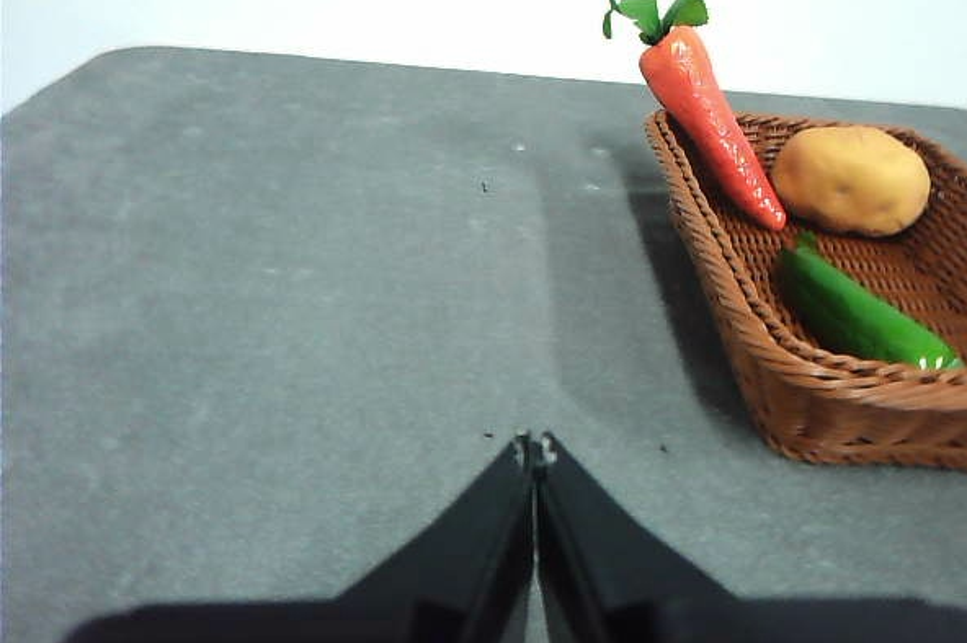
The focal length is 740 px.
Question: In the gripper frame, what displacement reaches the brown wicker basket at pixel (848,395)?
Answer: 106 mm right, 45 mm down, 111 mm forward

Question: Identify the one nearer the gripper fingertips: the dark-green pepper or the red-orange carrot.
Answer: dark-green pepper

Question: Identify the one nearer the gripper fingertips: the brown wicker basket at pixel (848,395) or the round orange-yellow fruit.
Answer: brown wicker basket

